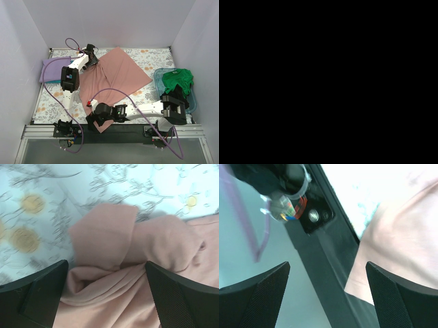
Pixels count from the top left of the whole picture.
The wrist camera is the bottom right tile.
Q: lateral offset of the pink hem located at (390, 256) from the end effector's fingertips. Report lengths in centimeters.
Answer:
Right: 9.4 cm
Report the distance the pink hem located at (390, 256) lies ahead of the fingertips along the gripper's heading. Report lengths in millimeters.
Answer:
38 mm
